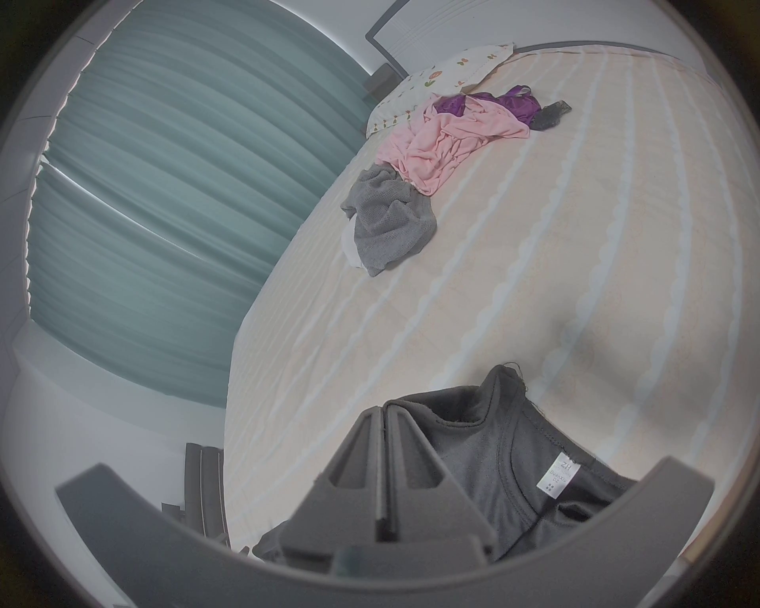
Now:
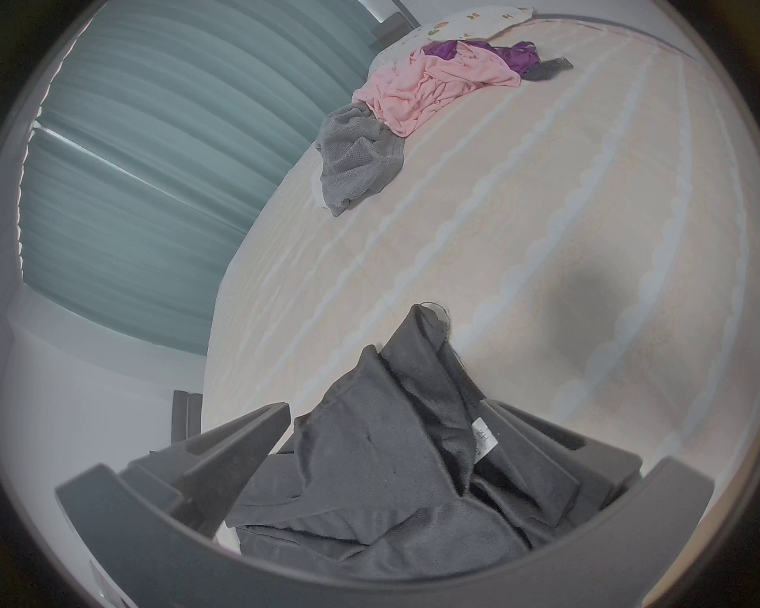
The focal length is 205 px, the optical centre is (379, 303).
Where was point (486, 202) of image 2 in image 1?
[532, 264]
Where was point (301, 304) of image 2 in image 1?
[350, 367]
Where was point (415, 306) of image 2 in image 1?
[497, 367]
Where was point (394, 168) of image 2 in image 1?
[431, 229]
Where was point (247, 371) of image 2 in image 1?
[287, 434]
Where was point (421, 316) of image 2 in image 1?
[500, 377]
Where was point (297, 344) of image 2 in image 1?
[354, 408]
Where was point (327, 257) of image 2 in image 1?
[374, 319]
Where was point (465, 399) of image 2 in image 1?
[547, 440]
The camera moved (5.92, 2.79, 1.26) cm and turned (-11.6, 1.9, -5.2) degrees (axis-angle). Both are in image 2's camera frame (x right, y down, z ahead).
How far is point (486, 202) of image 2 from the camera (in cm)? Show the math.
In image 1: (532, 264)
Lens distortion: too large to triangulate
Estimated depth: about 15.8 cm
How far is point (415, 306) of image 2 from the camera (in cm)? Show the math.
In image 1: (497, 367)
Lens distortion: too large to triangulate
Estimated depth: about 15.2 cm
